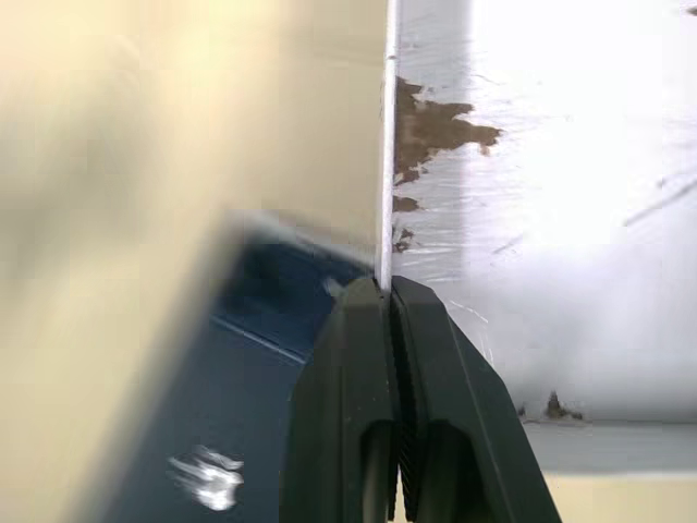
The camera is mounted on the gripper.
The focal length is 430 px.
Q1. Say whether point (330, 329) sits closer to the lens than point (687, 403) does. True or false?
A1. true

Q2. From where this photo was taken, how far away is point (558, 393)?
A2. 11.6 centimeters

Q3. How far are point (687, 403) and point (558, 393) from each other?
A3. 3.4 centimeters

